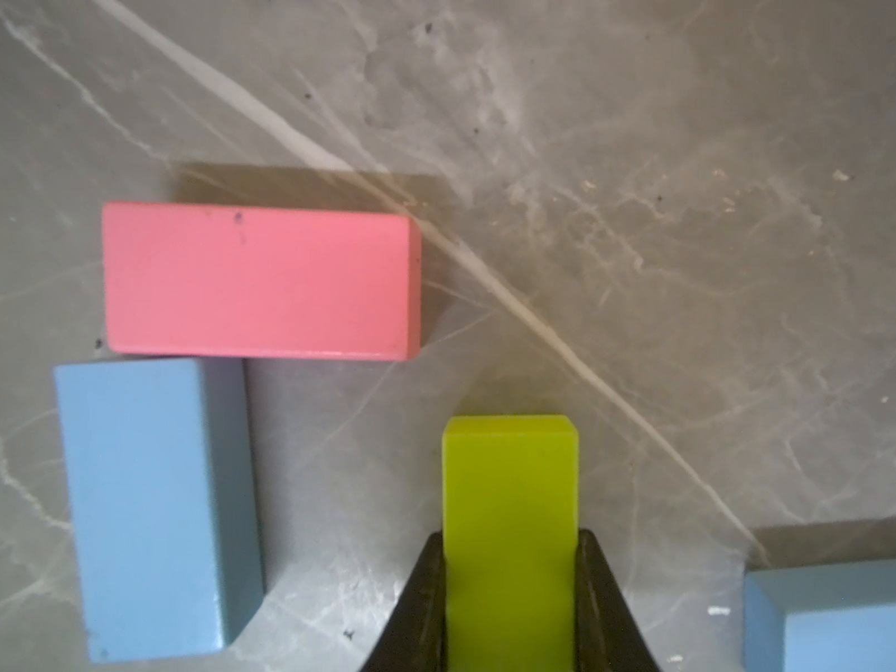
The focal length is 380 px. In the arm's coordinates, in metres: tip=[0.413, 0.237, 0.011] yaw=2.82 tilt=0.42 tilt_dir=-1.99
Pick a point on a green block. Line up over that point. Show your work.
Green block: at (508, 456)
Going straight down, the gripper lands at: (505, 554)
Error right in the image ≈ 0.000 m
Error up in the image ≈ 0.028 m
Image right, in the arm's axes = (cos(yaw), sin(yaw)) = (cos(2.82), sin(2.82)) = (-0.949, 0.316)
Image up, in the arm's axes = (-sin(yaw), cos(yaw)) = (-0.316, -0.949)
Move = error right × image right + error up × image up = 0.000 × (-0.949, 0.316) + 0.028 × (-0.316, -0.949) = (-0.009, -0.027) m
New position = tip + move = (0.413, 0.237) + (-0.009, -0.027) = (0.404, 0.210) m
Length of the move = √((-0.009)² + (-0.027)²) = 0.028 m
Lined up to begin with (within 0.02 m)? 0.028 ≥ 0.02, so no
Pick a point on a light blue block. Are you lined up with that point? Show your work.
Light blue block: at (153, 418)
Going straight down, the gripper lands at: (505, 554)
Error right in the image ≈ -0.075 m
Error up in the image ≈ 0.035 m
Image right, in the arm's axes = (cos(yaw), sin(yaw)) = (cos(2.82), sin(2.82)) = (-0.949, 0.316)
Image up, in the arm's axes = (-sin(yaw), cos(yaw)) = (-0.316, -0.949)
Move = error right × image right + error up × image up = -0.075 × (-0.949, 0.316) + 0.035 × (-0.316, -0.949) = (0.060, -0.057) m
New position = tip + move = (0.413, 0.237) + (0.060, -0.057) = (0.473, 0.180) m
Length of the move = √(0.060² + (-0.057)²) = 0.083 m
Lined up (within 0.02 m)? 0.083 ≥ 0.02, so no
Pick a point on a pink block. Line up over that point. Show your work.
Pink block: at (224, 281)
Going straight down, the gripper lands at: (505, 554)
Error right in the image ≈ -0.058 m
Error up in the image ≈ 0.062 m
Image right, in the arm's axes = (cos(yaw), sin(yaw)) = (cos(2.82), sin(2.82)) = (-0.949, 0.316)
Image up, in the arm's axes = (-sin(yaw), cos(yaw)) = (-0.316, -0.949)
Move = error right × image right + error up × image up = -0.058 × (-0.949, 0.316) + 0.062 × (-0.316, -0.949) = (0.035, -0.077) m
New position = tip + move = (0.413, 0.237) + (0.035, -0.077) = (0.448, 0.160) m
Length of the move = √(0.035² + (-0.077)²) = 0.085 m
Lined up to begin with (within 0.02 m)? 0.085 ≥ 0.02, so no
